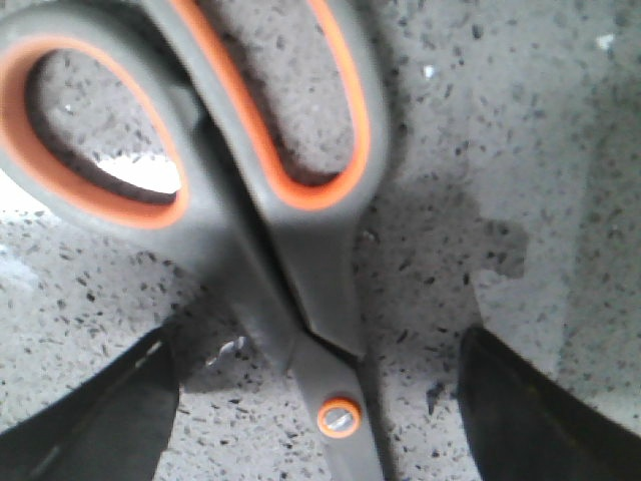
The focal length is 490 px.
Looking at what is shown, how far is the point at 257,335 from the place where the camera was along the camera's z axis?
0.114m

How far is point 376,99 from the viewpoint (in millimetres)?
99

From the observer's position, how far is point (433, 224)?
0.378ft

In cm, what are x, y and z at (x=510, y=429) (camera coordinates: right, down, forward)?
(3.4, 3.7, 9.1)

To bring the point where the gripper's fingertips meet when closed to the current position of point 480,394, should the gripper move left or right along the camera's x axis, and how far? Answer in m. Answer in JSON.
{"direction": "right", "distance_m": 0.032}

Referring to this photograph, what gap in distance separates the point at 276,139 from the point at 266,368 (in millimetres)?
60

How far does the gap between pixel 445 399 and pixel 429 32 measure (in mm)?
91

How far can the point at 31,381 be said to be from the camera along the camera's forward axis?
128 millimetres

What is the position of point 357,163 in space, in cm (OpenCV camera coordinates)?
(0.7, -1.4, 10.1)

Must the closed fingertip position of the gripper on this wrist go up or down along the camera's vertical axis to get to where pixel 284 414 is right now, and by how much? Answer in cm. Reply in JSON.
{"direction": "down", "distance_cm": 1.8}

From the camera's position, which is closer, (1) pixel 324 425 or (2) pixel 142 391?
(2) pixel 142 391

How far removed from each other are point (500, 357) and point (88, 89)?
4.03 inches

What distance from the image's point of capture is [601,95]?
0.348 feet

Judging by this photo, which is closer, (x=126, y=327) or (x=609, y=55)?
(x=609, y=55)

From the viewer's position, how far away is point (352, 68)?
0.315ft

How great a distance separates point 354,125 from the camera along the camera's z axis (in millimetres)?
101

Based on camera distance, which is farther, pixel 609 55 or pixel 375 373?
pixel 375 373

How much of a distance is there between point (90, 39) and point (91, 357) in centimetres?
7.7

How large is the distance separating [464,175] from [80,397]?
0.088 meters

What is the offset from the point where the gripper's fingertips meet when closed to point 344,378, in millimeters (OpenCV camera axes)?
(4, 5, 4)

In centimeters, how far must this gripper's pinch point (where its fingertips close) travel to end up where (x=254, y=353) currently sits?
2.1

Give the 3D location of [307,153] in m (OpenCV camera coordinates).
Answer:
(-0.004, -0.017, 0.109)

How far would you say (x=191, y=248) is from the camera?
106mm

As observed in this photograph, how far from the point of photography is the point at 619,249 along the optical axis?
0.118m

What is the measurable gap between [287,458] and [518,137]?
103 millimetres
